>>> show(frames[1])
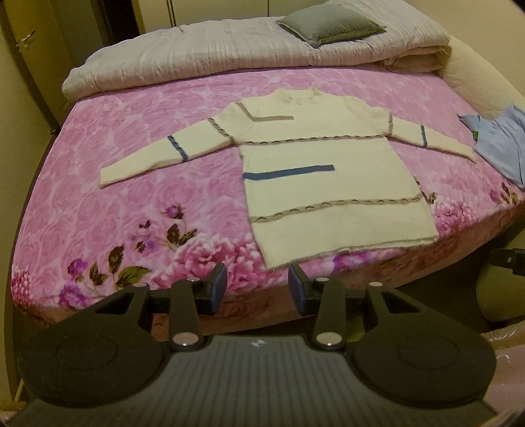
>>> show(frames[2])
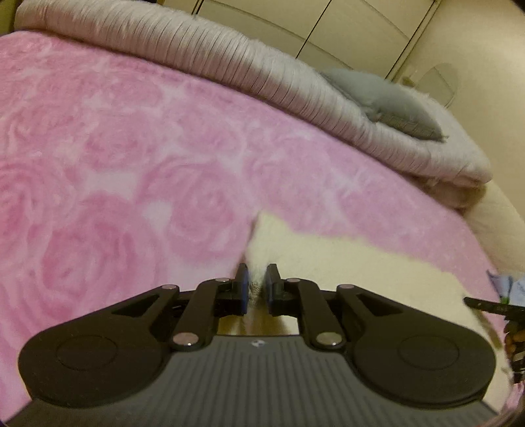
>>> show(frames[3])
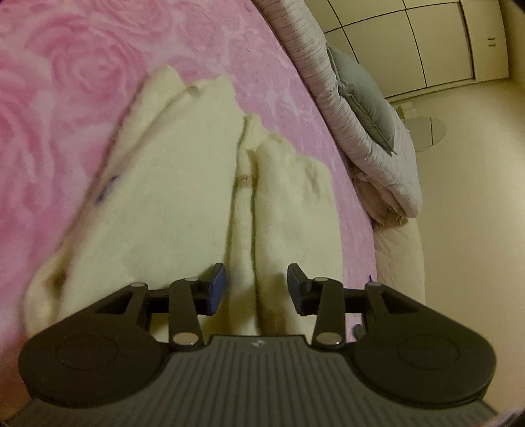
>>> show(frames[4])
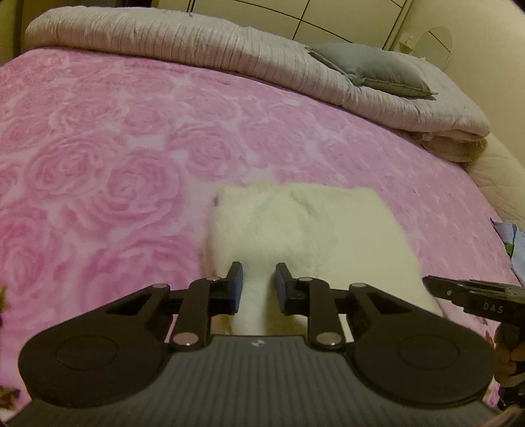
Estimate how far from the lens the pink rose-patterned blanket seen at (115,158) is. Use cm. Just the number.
24.4
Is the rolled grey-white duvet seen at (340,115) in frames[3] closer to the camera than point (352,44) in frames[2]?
yes
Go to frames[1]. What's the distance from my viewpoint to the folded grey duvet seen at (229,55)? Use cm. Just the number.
78.8
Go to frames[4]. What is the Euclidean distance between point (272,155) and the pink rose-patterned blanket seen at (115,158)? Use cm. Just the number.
21.6
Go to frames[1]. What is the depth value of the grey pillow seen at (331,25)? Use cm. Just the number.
79.5
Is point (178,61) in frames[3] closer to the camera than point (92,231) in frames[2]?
no
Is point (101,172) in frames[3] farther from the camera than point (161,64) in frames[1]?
no
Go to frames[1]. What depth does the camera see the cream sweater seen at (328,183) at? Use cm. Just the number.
54.6
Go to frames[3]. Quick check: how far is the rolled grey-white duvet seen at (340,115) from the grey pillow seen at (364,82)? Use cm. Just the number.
21.4
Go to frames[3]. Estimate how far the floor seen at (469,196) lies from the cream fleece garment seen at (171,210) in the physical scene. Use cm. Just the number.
170.3
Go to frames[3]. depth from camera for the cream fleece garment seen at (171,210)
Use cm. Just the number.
12.7
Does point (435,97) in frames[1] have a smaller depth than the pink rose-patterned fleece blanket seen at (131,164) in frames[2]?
no
